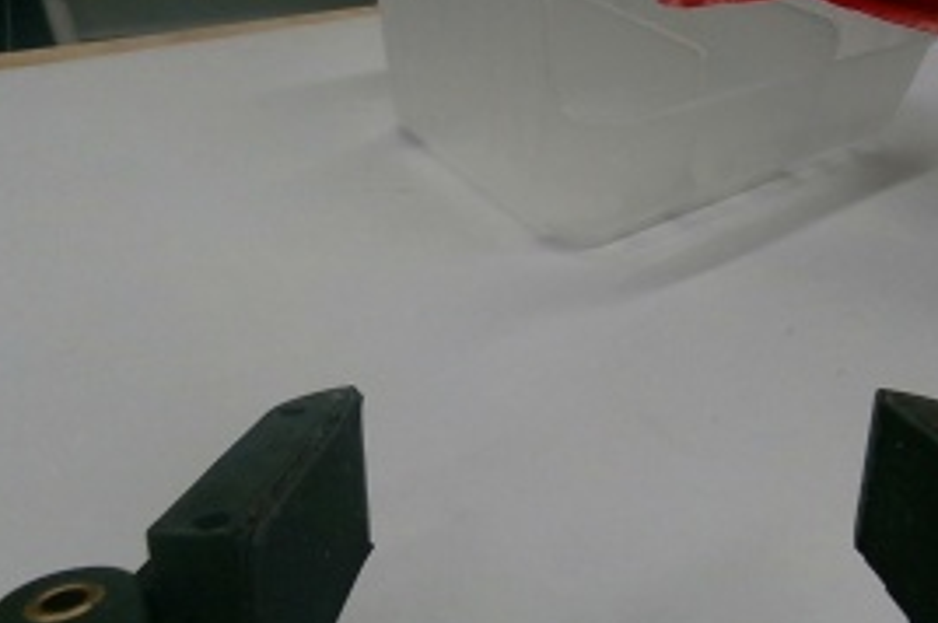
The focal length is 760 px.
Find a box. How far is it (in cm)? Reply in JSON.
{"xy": [540, 85], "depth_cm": 23.6}
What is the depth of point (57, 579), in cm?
6.7
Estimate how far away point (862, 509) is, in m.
0.102
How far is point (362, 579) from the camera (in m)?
0.173
